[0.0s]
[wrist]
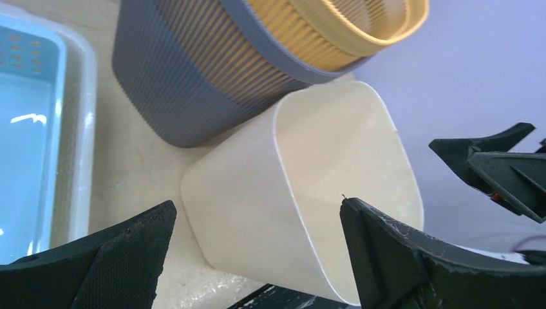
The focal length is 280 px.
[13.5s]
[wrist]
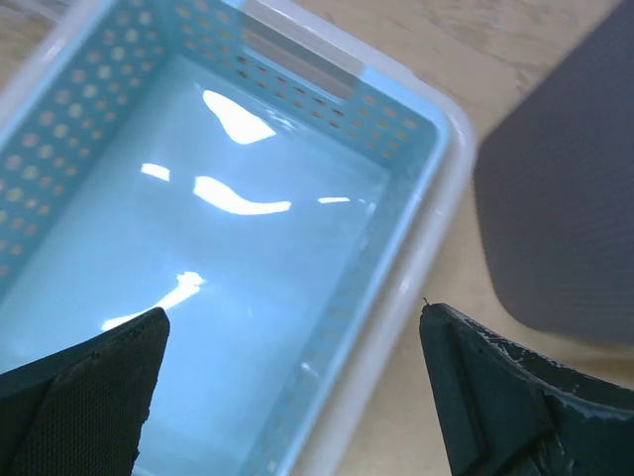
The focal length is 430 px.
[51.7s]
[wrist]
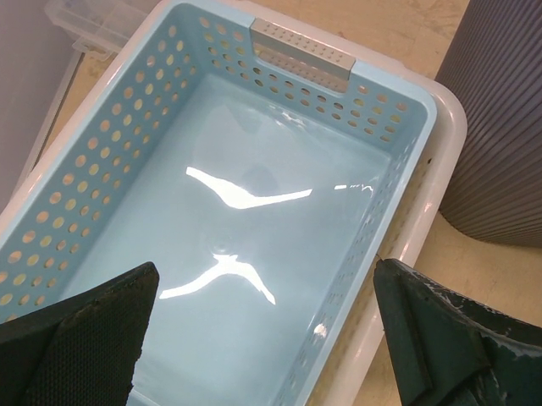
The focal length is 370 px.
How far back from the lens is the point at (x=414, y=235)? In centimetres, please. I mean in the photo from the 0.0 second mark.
9 cm
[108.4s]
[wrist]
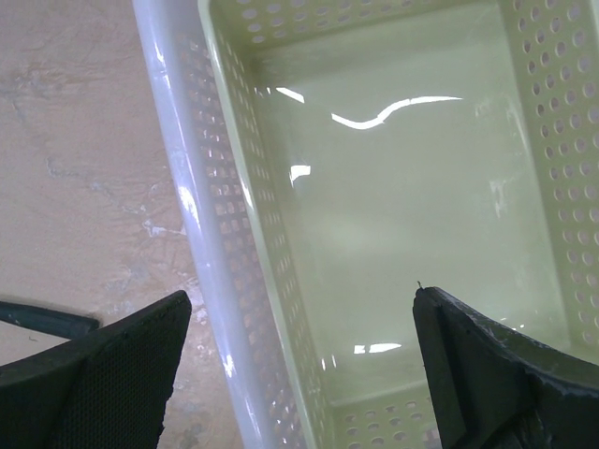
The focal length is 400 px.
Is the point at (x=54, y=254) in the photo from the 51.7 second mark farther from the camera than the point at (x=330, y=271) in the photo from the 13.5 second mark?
No
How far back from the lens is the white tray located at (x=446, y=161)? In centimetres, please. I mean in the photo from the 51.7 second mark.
24 cm
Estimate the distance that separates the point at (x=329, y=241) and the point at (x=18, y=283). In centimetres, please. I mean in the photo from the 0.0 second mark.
41 cm
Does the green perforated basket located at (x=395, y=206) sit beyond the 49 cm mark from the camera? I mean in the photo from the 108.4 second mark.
No
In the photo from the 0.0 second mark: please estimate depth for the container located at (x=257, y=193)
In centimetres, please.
25 cm
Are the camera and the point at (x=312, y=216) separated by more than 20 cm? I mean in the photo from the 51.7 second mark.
Yes
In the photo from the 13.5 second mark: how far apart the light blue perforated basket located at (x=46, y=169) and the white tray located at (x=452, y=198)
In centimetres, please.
25 cm
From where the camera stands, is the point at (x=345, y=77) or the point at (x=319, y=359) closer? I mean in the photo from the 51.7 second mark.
The point at (x=319, y=359)
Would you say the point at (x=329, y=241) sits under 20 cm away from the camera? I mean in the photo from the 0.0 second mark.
No
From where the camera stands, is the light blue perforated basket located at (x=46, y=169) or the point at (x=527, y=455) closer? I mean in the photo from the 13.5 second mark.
The point at (x=527, y=455)
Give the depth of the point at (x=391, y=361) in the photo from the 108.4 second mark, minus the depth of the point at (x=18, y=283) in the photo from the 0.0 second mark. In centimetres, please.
25 cm
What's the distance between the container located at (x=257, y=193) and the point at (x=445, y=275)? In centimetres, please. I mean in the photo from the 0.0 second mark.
19 cm
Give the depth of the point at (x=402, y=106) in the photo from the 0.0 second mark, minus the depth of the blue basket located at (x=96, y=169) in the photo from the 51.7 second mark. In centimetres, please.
51 cm
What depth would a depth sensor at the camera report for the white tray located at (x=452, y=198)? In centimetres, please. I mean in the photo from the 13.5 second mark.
27 cm
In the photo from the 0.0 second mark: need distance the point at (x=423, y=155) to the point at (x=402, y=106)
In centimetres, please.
15 cm
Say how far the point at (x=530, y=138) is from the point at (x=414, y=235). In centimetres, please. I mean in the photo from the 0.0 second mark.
71 cm
